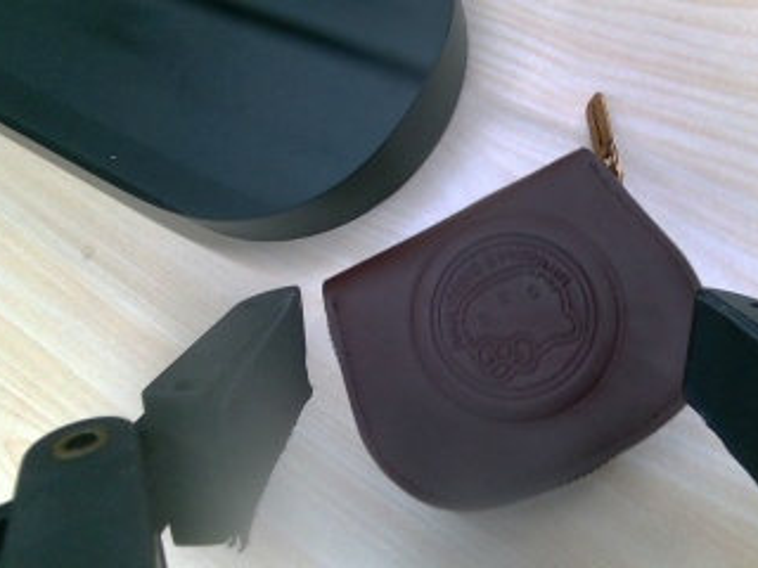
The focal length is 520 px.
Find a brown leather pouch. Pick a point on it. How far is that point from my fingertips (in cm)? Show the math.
Where the fingertips would meet: pixel (490, 313), depth ≈ 11.2 cm
Brown leather pouch: pixel (510, 323), depth ≈ 15.0 cm
Ahead = object depth - fingertip depth = 15.0 - 11.2 = 3.8 cm
Right of the fingertips ≈ 0.9 cm
Down from the fingertips ≈ 0.5 cm
Distance = √(ahead² + right² + down²) = √(3.8² + 0.9² + 0.5²) = 3.9 cm
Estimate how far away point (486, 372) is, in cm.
14.8
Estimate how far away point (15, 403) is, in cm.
20.8
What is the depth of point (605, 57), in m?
0.19
